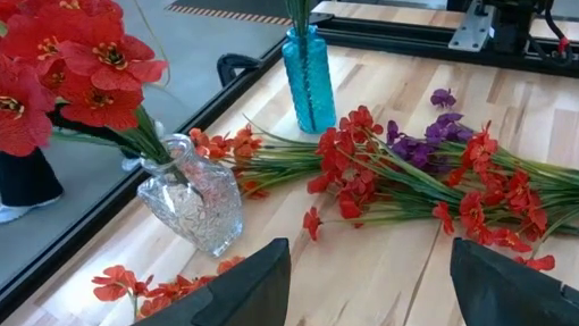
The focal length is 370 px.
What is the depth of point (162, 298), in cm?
30.8
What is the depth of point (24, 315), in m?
0.36
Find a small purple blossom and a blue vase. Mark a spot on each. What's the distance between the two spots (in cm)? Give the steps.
Small purple blossom: at (443, 100), depth ≈ 51.3 cm
Blue vase: at (304, 49), depth ≈ 43.0 cm
Gap in the image plane ≈ 19.0 cm
Depth gap = 51.3 - 43.0 = 8.3 cm
Straight-line distance = √(gap in the image plane² + depth gap²) = √(19.0² + 8.3²) = 20.7 cm
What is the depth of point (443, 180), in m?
0.41
